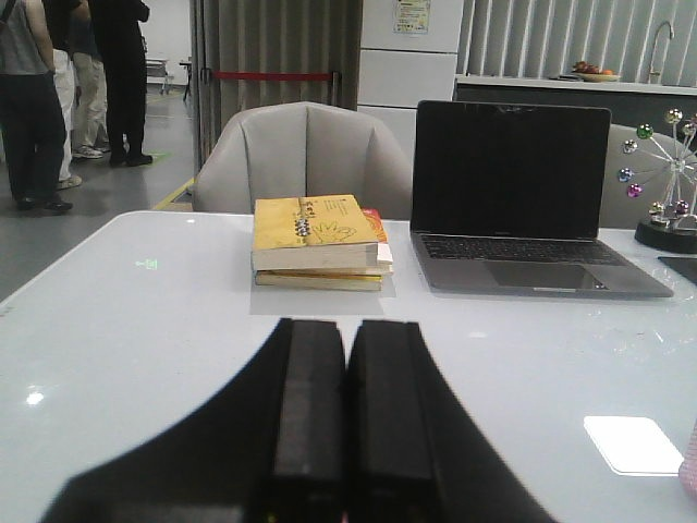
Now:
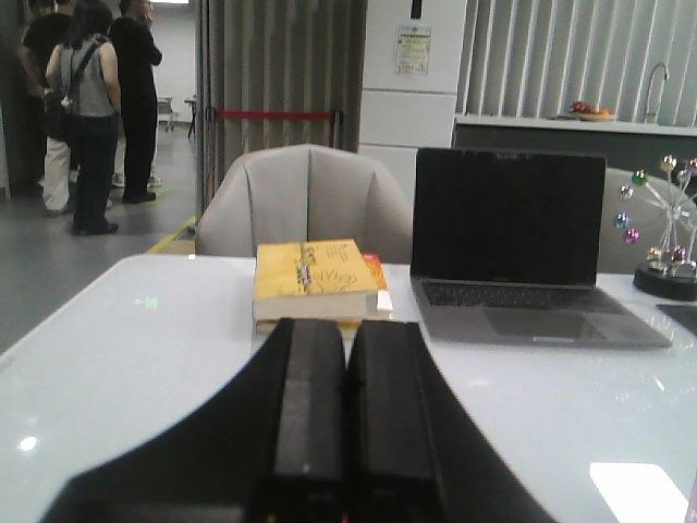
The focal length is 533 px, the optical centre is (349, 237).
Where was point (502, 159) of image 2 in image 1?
[504, 112]
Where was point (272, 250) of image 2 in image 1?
[270, 204]
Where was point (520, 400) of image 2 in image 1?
[520, 347]
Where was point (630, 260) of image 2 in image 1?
[632, 215]
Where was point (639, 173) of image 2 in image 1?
[644, 127]
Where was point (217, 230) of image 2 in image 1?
[214, 187]
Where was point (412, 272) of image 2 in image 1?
[411, 227]
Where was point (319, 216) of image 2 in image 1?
[318, 173]
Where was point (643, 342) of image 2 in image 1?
[644, 292]
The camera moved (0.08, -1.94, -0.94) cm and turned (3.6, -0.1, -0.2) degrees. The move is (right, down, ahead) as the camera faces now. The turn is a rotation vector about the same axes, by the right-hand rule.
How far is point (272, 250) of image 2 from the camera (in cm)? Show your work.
Match in image 1: (270, 204)
Lens distortion: small
With the camera's turn undone = (270, 204) rotated by (-3.6, 0.1, 0.2) degrees = (271, 237)
Disparity in y = 237 − 250 = -13 px
Pixels from centre = 237 − 237 = 0 px
Depth = (focal length × move down − pixels from centre × move ahead) ÷ disparity = (533 × (-1.94) − 0 × (-0.94)) ÷ (-13) = (-1034.02 − 0) ÷ (-13) = -1034.02 ÷ (-13) = 79.5 cm
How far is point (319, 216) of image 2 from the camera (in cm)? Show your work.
Match in image 1: (318, 173)
Lens distortion: small
With the camera's turn undone = (318, 173) rotated by (-3.6, 0.1, 0.2) degrees = (319, 207)
Disparity in y = 207 − 216 = -9 px, too small to triangulate
Estimated depth ≈ 125.2 cm
